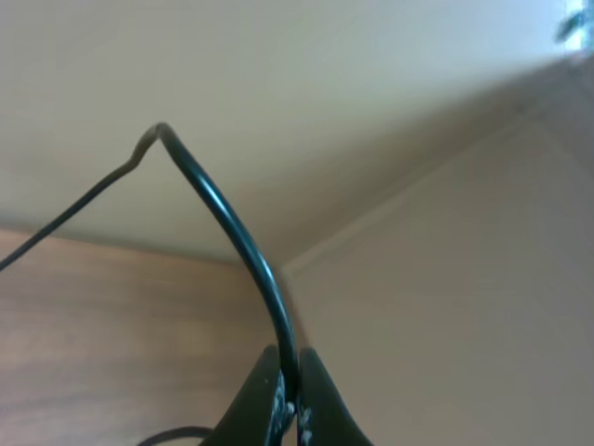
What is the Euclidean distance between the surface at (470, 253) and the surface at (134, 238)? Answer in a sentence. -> The Euclidean distance from the surface at (470, 253) to the surface at (134, 238) measures 61.3 centimetres.
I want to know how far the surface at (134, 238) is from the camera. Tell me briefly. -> The depth of the surface at (134, 238) is 66.0 centimetres.
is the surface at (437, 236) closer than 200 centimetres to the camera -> Yep.
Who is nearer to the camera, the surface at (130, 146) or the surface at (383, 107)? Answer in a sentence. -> Comparing how far the surface at (130, 146) and the surface at (383, 107) are from the camera, the nearer is the surface at (130, 146).
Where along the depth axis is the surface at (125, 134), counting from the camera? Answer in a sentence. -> From where the picture was taken, the surface at (125, 134) is about 47.7 centimetres away.
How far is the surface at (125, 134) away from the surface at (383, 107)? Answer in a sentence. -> Going straight from the surface at (125, 134) to the surface at (383, 107) covers 37.7 centimetres.
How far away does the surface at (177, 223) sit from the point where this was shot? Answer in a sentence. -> The distance from the camera to the surface at (177, 223) is 68.0 centimetres.
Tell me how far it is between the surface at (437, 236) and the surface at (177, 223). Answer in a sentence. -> Measured in 3D, the distance from the surface at (437, 236) to the surface at (177, 223) is 50.3 centimetres.
